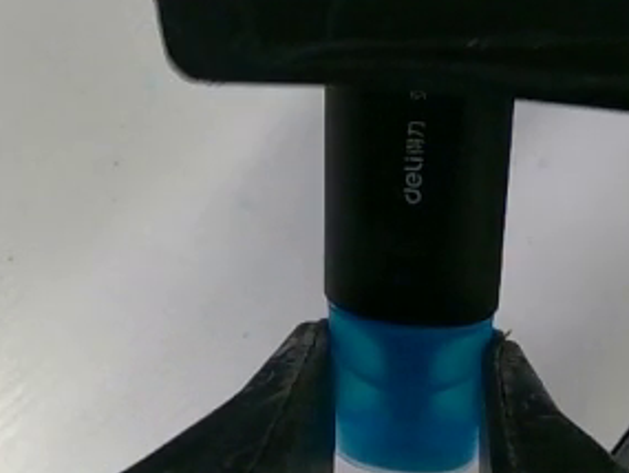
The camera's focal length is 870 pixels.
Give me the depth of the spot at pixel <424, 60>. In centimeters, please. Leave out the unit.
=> 8.9
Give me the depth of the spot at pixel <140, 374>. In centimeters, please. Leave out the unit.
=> 33.7
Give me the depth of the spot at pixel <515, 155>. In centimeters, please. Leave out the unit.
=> 39.5
